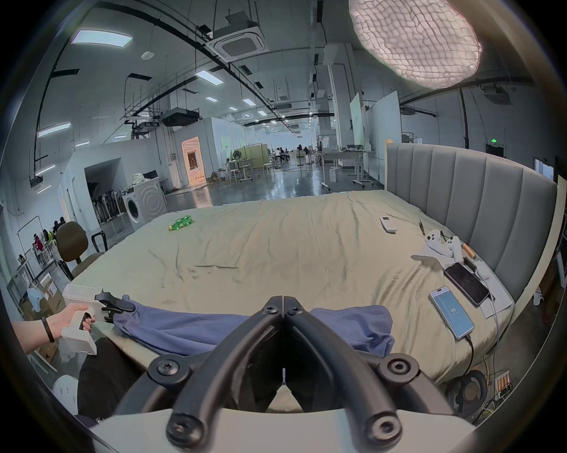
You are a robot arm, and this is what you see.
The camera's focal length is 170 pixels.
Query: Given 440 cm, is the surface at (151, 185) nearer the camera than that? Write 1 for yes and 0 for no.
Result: 1
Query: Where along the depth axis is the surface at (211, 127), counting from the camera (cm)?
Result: 594.8 cm.
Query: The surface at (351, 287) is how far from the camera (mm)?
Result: 381 mm.
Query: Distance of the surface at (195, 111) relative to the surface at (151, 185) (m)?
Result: 5.832 m.
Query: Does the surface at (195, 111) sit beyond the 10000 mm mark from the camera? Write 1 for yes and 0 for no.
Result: 0
